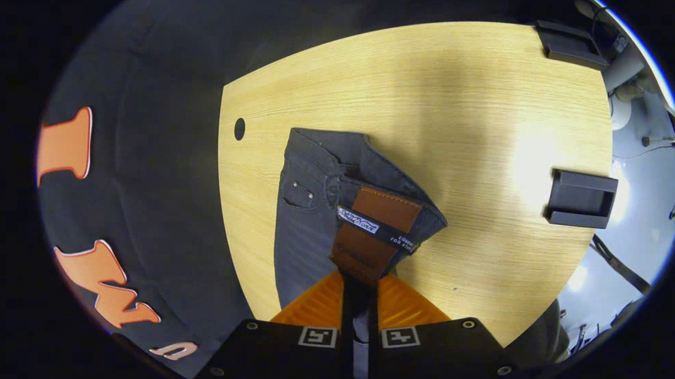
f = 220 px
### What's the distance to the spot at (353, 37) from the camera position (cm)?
25.0 cm, roughly.

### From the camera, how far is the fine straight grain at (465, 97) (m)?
I'd estimate 0.182 m.

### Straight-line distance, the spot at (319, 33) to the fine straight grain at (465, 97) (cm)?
Estimated: 60.0 cm.

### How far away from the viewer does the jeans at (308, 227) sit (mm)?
Maybe 340 mm.

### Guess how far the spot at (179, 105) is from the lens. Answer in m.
Approximately 0.420 m.

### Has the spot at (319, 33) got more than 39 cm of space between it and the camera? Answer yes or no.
yes

